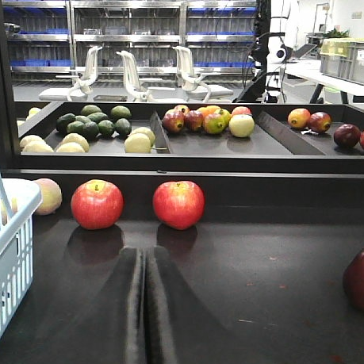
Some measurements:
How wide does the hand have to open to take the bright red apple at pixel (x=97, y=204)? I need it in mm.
approximately 96 mm
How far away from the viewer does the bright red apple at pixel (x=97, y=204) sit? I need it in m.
approximately 0.70 m
